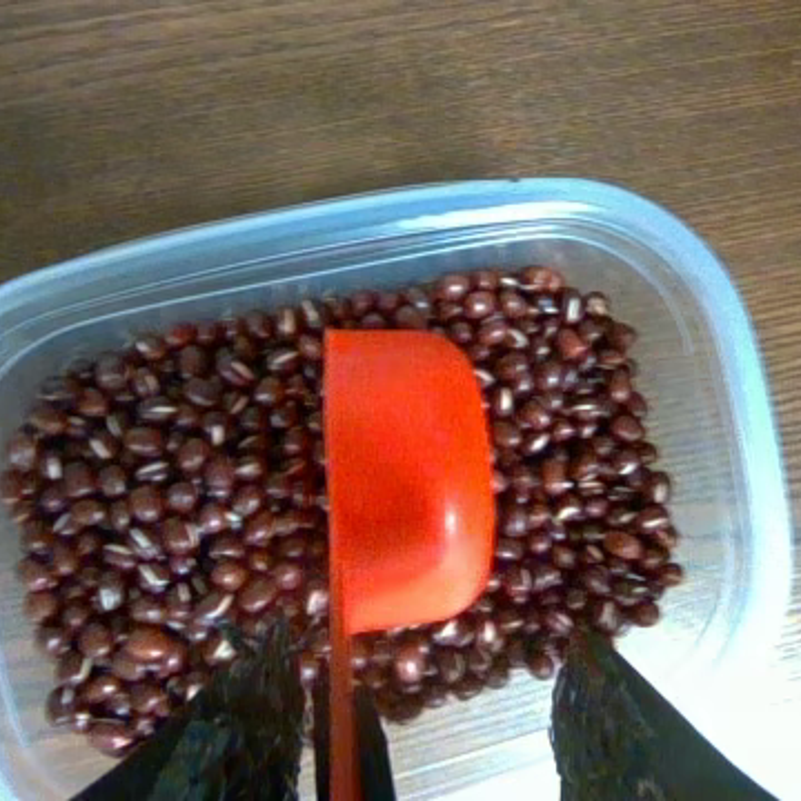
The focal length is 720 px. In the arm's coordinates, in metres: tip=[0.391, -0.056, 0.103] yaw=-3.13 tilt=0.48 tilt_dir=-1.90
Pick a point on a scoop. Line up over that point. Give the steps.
Scoop: pixel (408, 434)
Where the gripper would land: (397, 580)
Offset right in the picture ≈ 0.002 m
Offset up in the picture ≈ 0.029 m
Picture right, in the arm's axes = (cos(yaw), sin(yaw)) = (cos(-3.13), sin(-3.13)) = (-1.000, -0.012)
Picture up, in the arm's axes = (-sin(yaw), cos(yaw)) = (0.012, -1.000)
Move = offset right * picture right + offset up * picture up = 0.002 * (-1.000, -0.012) + 0.029 * (0.012, -1.000) = (-0.002, -0.029) m
New position = tip + move = (0.391, -0.056) + (-0.002, -0.029) = (0.389, -0.085) m
Distance to move = sqrt((-0.002)^2 + (-0.029)^2) = 0.029 m
Already lined up (within 0.02 m)? 0.029 >= 0.02, so no
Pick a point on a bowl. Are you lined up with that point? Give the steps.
Bowl: pixel (379, 241)
Where the gripper would land: (397, 580)
Offset right in the picture ≈ -0.004 m
Offset up in the picture ≈ 0.065 m
Picture right, in the arm's axes = (cos(yaw), sin(yaw)) = (cos(-3.13), sin(-3.13)) = (-1.000, -0.012)
Picture up, in the arm's axes = (-sin(yaw), cos(yaw)) = (0.012, -1.000)
Move = offset right * picture right + offset up * picture up = -0.004 * (-1.000, -0.012) + 0.065 * (0.012, -1.000) = (0.005, -0.065) m
New position = tip + move = (0.391, -0.056) + (0.005, -0.065) = (0.396, -0.121) m
Distance to move = sqrt(0.005^2 + (-0.065)^2) = 0.065 m
Lined up (within 0.02 m)? 0.065 >= 0.02, so no
